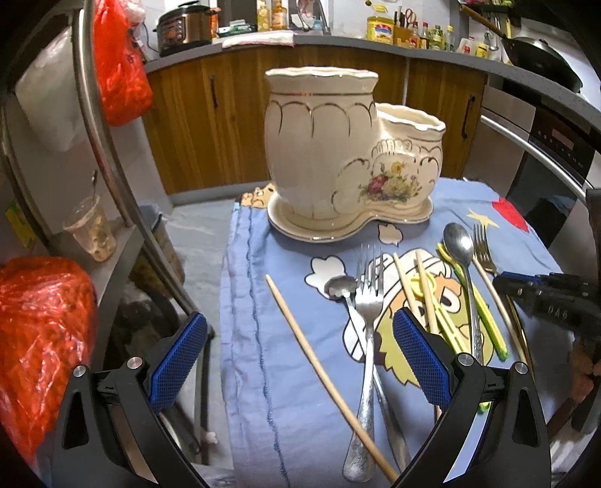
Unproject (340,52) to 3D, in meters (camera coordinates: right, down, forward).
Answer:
(0.159, -0.786, 0.673)

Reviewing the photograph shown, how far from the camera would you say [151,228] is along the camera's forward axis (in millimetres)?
586

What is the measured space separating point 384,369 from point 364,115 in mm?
174

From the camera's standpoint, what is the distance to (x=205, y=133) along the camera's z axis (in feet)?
2.864

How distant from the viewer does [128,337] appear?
46.5 cm

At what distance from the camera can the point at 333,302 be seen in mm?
177

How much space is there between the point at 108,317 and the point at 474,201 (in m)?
0.555

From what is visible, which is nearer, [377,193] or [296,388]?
[296,388]

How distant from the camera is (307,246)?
21.7 cm

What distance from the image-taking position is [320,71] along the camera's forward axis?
0.514 ft

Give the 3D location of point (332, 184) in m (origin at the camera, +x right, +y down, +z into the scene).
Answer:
(0.023, -0.046, 0.160)

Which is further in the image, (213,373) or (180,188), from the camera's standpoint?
(180,188)

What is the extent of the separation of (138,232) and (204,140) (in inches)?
29.37

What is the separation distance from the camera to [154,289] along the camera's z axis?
552 mm

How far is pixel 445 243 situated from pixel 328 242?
0.407ft

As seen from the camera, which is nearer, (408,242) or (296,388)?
(296,388)

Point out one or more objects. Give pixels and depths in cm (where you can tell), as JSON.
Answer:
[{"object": "lone chopstick", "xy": [319, 368], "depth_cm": 13.5}, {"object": "small spoon", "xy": [340, 287], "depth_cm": 18.3}, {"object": "plastic cup", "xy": [92, 233]}, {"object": "cream ceramic utensil holder", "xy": [338, 150], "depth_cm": 14.2}, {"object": "oven", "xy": [556, 150]}, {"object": "metal rack", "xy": [105, 150]}]

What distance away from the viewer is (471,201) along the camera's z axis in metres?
0.274
